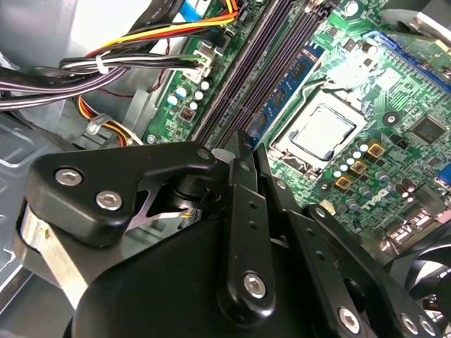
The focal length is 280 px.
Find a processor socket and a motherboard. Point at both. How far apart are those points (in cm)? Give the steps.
Processor socket: pixel (326, 123), depth ≈ 21.1 cm
Motherboard: pixel (343, 98), depth ≈ 20.3 cm
Offset in the image plane ≈ 2.0 cm
Depth offset = 21.1 - 20.3 = 0.8 cm
Straight-line distance = √(offset in the image plane² + depth offset²) = √(2.0² + 0.8²) = 2.2 cm
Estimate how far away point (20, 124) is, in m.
0.24
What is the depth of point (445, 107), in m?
0.20
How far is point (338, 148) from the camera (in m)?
0.22
